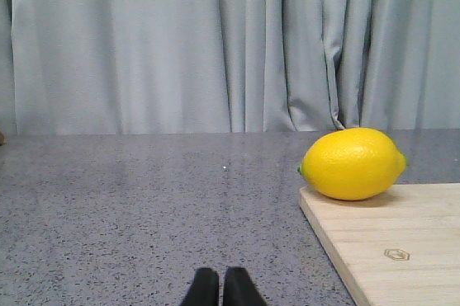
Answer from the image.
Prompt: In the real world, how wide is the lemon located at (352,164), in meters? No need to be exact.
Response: 0.07 m.

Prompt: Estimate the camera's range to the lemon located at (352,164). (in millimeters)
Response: 351 mm.

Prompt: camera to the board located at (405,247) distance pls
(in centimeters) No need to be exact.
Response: 30 cm.

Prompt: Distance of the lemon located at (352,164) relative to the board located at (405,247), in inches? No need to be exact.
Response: 3 in.

